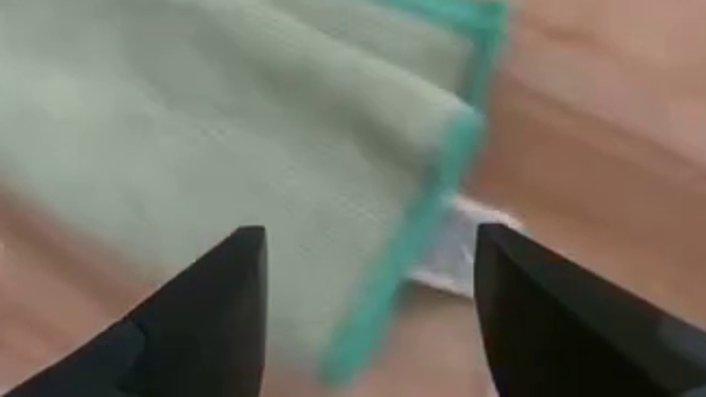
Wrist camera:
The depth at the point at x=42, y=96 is 23.3 centimeters.
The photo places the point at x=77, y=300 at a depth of 23.0 centimeters.
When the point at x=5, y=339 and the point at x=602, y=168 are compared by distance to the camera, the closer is the point at x=602, y=168.
